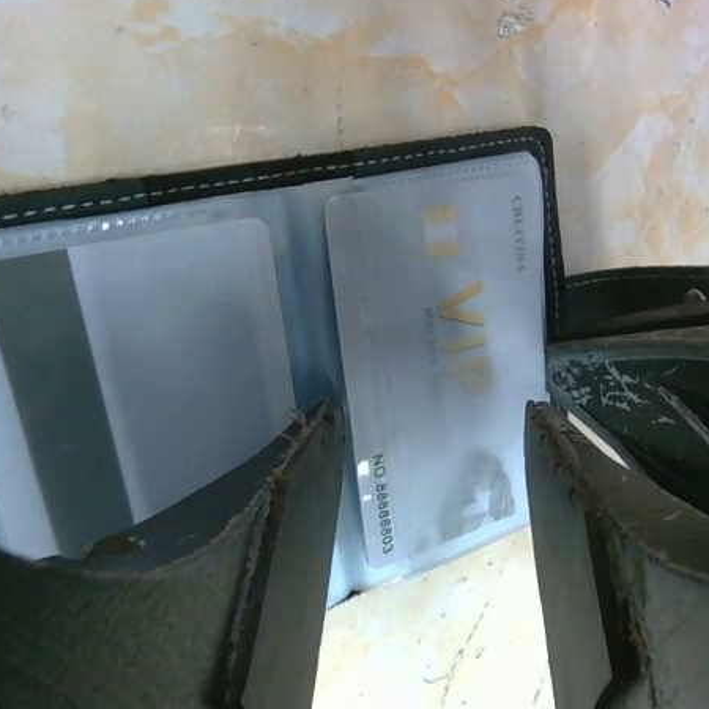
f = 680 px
you're the gripper. is the card holder seen at (79,350) less than 0.15 m from your fingertips? yes
what depth is the thin silver rectangular credit card seen at (432,235) at
Report lengths in meters. A rough figure will do. 0.15 m
